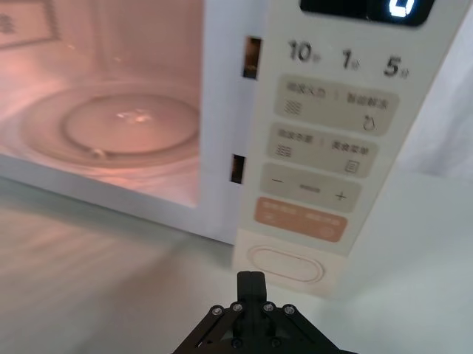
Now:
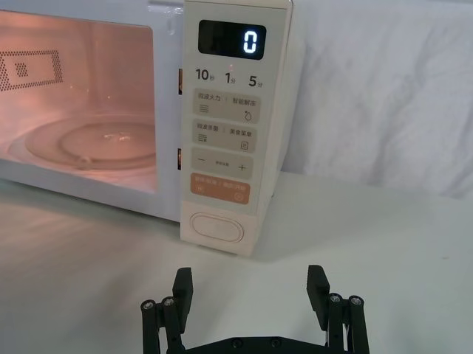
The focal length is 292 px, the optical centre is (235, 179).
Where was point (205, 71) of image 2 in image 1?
[305, 47]
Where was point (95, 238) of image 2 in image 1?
[119, 265]
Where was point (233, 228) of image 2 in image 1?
[309, 267]
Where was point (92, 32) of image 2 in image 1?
out of view
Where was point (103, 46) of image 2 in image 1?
out of view
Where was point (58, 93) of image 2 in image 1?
[56, 55]
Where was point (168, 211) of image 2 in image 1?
[212, 230]
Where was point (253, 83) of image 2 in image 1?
[393, 71]
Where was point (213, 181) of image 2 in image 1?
[292, 209]
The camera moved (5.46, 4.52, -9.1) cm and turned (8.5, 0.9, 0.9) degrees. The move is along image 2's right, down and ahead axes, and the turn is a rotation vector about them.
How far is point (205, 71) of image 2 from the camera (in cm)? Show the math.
Same point in image 1: (305, 47)
Lens distortion: small
Corrected for the turn = (305, 47) rotated by (-8.5, -0.9, -0.9) degrees = (295, 96)
Shift in x = 295 - 205 = 90 px
Pixels from centre = 295 - 235 = 60 px
Depth = (focal length * move right - pixels from centre * move ahead) / shift = (292 * 5.46 - 60 * (-9.1)) / 90 = (1594.32 - (-546)) / 90 = 2140.32 / 90 = 23.8 cm
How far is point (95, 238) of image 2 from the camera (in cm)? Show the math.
Same point in image 1: (119, 265)
Lens distortion: small
Corrected for the turn = (119, 265) rotated by (-8.5, -0.9, -0.9) degrees = (108, 317)
Shift in y = 317 - 238 = 79 px
Pixels from centre = 317 - 179 = 138 px
Depth = (focal length * move down - pixels from centre * move ahead) / shift = (292 * 4.52 - 138 * (-9.1)) / 79 = (1319.84 - (-1255.8)) / 79 = 2575.64 / 79 = 32.6 cm
